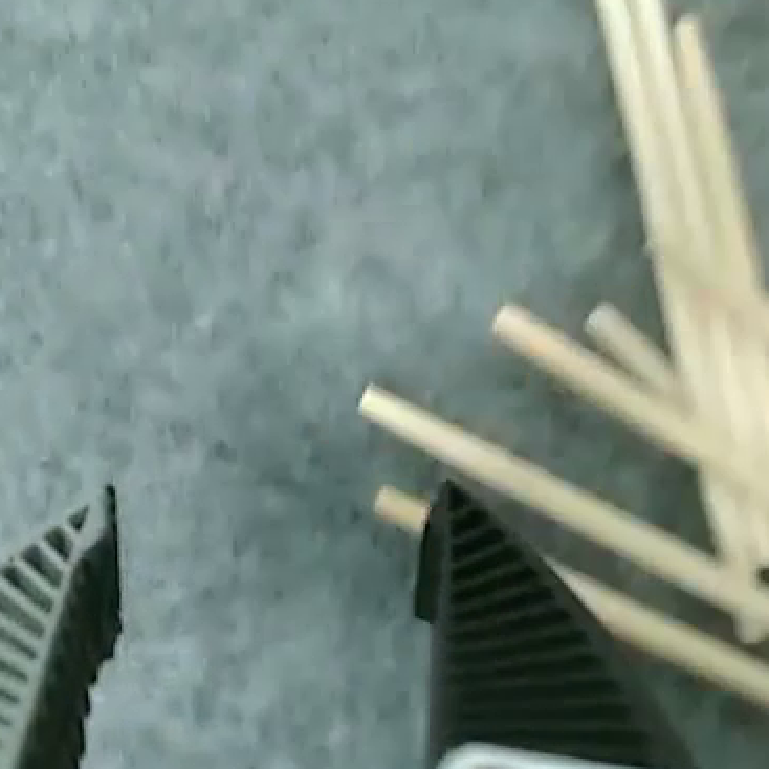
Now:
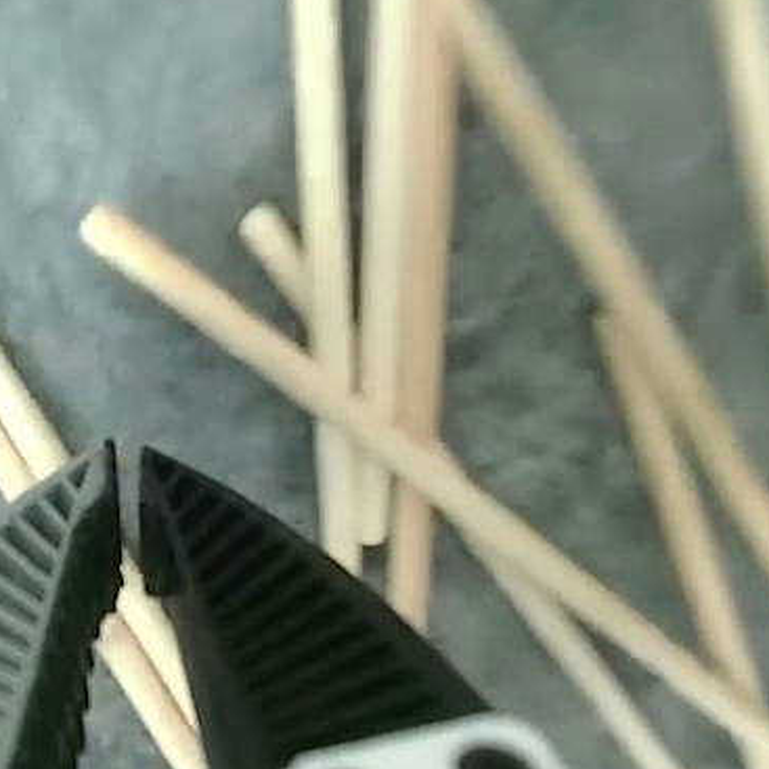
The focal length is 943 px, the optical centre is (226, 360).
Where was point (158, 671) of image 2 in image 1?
hidden
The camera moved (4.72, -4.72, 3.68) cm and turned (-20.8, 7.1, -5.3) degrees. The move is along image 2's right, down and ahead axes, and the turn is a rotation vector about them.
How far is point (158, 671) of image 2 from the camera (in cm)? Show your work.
Match in image 1: hidden, so can't triangulate
Depth ≈ 14.8 cm
